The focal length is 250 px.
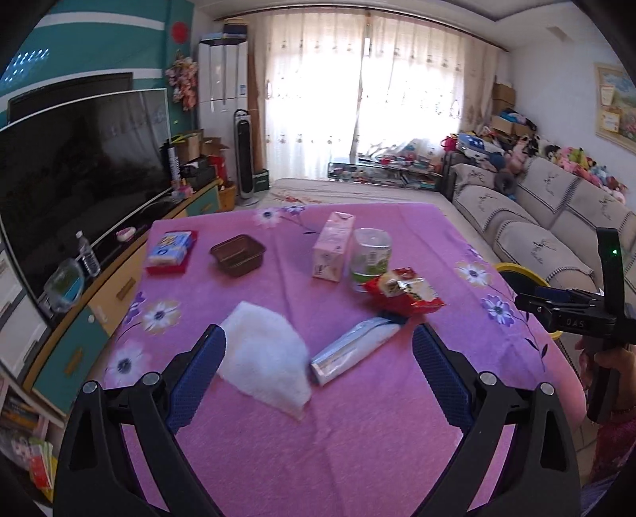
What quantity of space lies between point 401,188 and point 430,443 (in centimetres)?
255.2

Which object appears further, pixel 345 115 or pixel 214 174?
pixel 345 115

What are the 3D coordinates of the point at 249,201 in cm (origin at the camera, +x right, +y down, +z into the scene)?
(-66.5, -61.6, 235.6)

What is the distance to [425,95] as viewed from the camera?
2.12 meters

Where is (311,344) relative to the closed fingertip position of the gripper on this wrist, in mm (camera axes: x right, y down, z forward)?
(-4, 53, 119)

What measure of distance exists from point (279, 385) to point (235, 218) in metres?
0.34

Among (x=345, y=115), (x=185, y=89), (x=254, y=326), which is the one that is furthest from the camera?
(x=345, y=115)

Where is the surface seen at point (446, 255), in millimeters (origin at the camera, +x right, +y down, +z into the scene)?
(239, -12, 400)

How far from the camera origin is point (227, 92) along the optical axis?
190.3 cm

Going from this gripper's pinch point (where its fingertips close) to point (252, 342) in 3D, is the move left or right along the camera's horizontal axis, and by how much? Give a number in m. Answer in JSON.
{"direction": "left", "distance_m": 0.062}

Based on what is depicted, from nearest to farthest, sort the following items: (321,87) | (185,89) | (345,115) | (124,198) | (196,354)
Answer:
1. (196,354)
2. (124,198)
3. (185,89)
4. (321,87)
5. (345,115)

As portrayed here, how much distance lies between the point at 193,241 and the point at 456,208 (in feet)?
7.57

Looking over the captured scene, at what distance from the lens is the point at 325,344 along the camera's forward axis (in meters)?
0.25

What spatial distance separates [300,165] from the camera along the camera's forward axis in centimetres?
275.7

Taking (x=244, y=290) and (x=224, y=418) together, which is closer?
(x=224, y=418)

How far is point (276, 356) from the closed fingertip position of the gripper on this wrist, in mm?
114

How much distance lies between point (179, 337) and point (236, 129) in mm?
2278

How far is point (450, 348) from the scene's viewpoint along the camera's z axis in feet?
0.79

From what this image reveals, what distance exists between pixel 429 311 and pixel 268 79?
295.1 centimetres

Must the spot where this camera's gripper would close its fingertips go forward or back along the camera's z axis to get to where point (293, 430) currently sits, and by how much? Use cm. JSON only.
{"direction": "forward", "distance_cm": 4.1}

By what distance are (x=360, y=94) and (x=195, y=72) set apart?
5.826ft

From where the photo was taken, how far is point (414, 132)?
2.42m

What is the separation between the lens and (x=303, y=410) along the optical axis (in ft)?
0.62

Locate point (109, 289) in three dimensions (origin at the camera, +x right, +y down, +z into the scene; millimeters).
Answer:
(-1008, 135, 874)

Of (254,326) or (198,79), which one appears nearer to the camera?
(254,326)

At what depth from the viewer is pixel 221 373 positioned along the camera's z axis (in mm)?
210

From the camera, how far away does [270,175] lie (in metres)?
2.81
